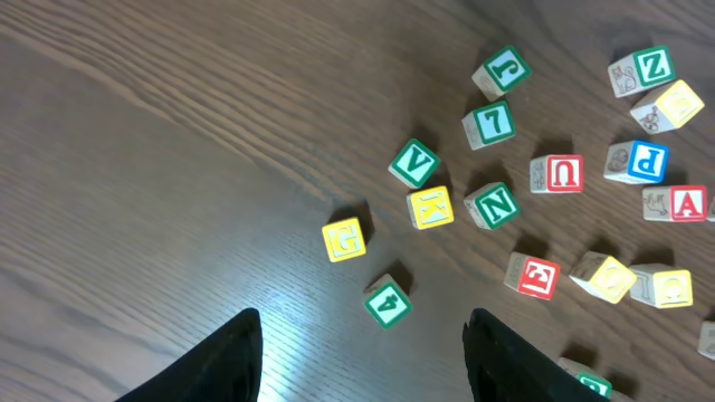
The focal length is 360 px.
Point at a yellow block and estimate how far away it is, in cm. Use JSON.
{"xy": [678, 102], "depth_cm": 29.4}
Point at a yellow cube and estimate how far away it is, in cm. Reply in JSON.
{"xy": [343, 239], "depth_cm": 29.4}
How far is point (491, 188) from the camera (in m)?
0.30
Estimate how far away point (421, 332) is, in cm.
32.4
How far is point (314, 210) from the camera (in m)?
0.32
